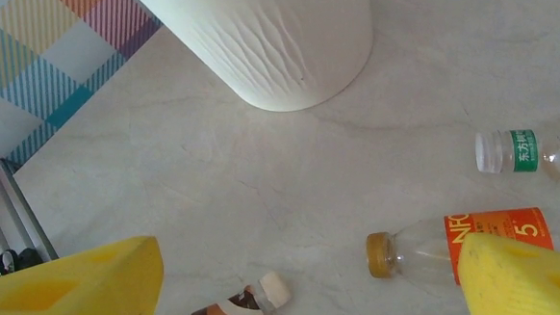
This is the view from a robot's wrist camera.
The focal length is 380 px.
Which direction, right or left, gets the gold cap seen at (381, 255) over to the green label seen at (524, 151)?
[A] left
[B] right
B

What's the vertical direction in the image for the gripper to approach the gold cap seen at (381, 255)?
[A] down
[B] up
A

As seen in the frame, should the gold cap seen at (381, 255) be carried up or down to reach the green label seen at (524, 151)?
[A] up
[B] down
A

